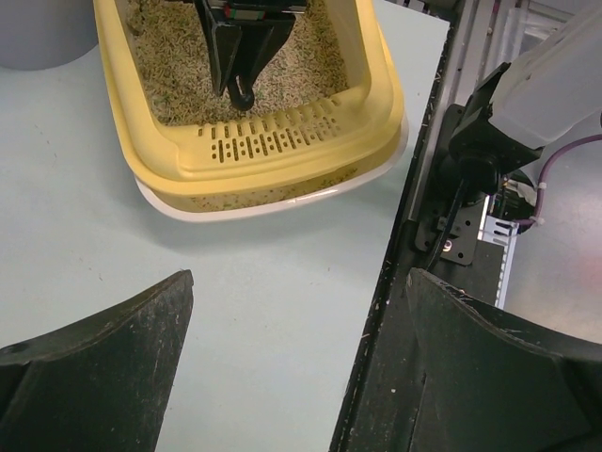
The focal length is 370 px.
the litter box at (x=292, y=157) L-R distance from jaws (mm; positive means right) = -8
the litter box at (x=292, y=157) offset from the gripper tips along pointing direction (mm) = 177
